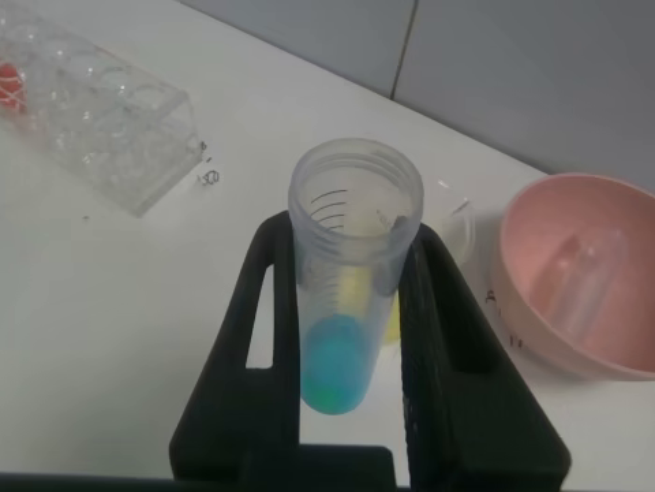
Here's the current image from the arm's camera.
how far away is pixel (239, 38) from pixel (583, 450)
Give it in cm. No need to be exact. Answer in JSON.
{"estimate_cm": 51}

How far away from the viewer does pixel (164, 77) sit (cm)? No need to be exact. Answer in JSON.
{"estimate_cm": 46}

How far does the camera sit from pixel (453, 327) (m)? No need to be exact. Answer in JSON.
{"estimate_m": 0.09}

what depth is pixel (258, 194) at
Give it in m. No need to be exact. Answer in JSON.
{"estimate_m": 0.39}

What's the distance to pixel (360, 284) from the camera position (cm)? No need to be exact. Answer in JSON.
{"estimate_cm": 11}

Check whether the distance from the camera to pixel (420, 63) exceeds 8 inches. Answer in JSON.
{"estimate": true}

